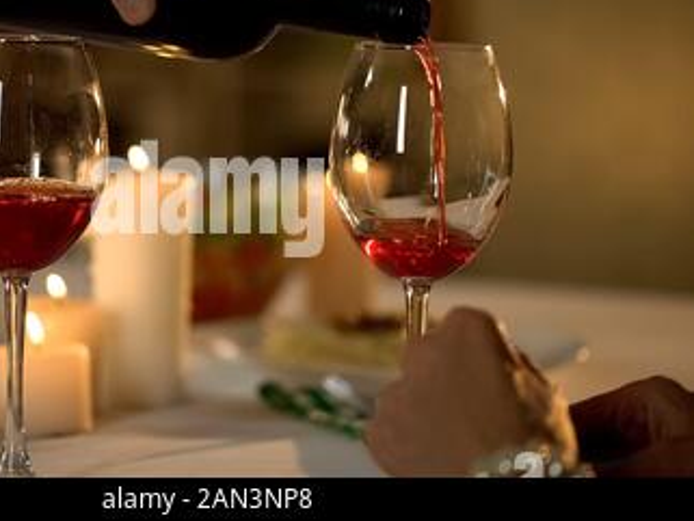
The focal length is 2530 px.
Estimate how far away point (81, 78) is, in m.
1.358
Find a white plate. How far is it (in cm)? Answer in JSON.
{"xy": [375, 381], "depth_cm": 154.2}
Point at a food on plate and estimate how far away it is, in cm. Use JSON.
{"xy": [336, 342], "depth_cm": 162.9}
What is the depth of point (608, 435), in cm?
129.5
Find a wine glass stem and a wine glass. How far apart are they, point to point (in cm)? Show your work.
Wine glass stem: pixel (16, 381), depth ≈ 133.3 cm
Wine glass: pixel (18, 174), depth ≈ 135.3 cm
Offset in the image plane ≈ 11.0 cm
Depth offset = 135.3 - 133.3 = 2.0 cm
Total distance = sqrt(offset in the image plane^2 + depth offset^2) = sqrt(11.0^2 + 2.0^2) = 11.2 cm
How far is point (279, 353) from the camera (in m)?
1.639
